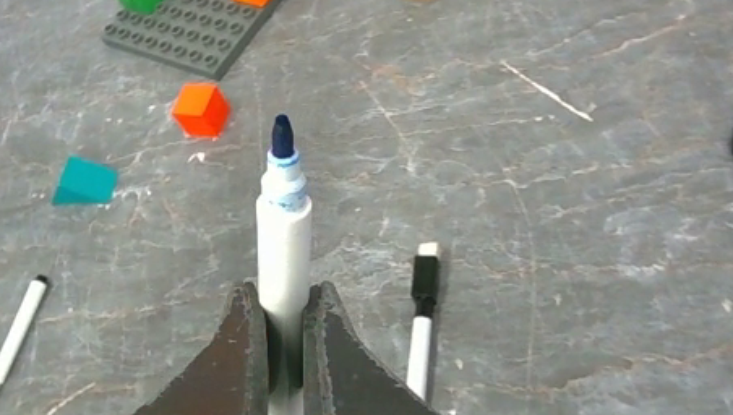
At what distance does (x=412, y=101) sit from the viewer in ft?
1.438

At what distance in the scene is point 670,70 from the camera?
40.5 cm

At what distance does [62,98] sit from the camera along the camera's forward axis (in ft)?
1.734

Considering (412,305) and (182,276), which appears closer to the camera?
(412,305)

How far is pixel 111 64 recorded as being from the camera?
0.534 m

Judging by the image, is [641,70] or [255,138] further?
[255,138]

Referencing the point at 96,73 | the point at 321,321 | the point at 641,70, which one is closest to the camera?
the point at 321,321

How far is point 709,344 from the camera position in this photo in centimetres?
32.5

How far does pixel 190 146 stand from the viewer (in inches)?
18.35

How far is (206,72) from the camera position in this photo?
0.489 meters

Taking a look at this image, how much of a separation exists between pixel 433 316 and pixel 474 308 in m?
0.021

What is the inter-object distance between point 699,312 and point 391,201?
16.3 cm

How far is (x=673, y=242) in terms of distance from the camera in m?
0.354

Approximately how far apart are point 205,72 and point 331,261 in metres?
0.187

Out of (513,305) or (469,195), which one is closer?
(513,305)

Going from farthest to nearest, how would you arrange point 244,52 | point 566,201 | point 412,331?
1. point 244,52
2. point 566,201
3. point 412,331

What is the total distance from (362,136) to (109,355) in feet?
0.657

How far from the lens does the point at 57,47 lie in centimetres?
56.3

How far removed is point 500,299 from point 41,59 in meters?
0.429

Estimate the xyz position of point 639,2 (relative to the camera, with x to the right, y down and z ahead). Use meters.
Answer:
(0.161, -0.122, 0.436)

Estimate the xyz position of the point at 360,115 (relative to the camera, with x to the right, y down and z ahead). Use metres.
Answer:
(-0.005, -0.057, 0.443)

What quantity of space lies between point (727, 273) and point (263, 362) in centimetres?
30.2

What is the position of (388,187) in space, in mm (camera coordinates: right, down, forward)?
(11, -12, 410)
